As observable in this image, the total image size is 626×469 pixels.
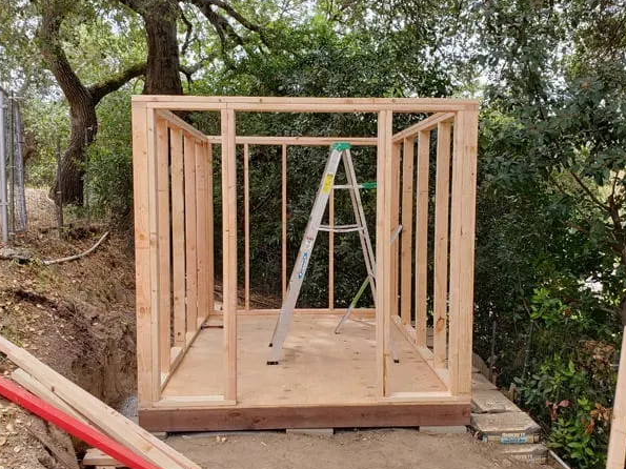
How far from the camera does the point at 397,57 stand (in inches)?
241

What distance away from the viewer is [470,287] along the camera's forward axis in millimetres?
3389

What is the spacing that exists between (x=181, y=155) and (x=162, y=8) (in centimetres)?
281

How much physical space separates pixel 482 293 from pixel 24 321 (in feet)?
14.6

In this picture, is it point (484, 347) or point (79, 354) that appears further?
point (484, 347)

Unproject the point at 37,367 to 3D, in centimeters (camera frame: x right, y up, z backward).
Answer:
(-163, -79, -294)

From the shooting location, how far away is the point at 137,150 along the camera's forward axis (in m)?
3.18

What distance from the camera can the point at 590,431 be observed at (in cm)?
316

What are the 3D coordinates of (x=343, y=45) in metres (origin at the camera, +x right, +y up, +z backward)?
(0.40, 2.50, -6.59)

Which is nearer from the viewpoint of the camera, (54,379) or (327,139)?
(54,379)

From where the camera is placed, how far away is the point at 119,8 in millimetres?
6645

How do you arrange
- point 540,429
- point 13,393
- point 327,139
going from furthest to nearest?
point 327,139 → point 540,429 → point 13,393

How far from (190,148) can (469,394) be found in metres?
3.24

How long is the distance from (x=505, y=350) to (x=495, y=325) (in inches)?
13.4

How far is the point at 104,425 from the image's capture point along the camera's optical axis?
9.12 feet

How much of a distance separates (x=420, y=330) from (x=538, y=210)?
5.33 ft

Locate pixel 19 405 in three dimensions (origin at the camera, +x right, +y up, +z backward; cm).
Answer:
(-157, -91, -264)

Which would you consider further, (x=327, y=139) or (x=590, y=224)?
(x=327, y=139)

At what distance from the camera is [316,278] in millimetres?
6420

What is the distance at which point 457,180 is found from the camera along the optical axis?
3.34 metres

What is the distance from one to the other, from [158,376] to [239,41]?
6415 millimetres

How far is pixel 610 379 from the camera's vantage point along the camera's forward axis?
326cm

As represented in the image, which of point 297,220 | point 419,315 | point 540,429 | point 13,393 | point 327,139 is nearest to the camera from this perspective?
point 13,393
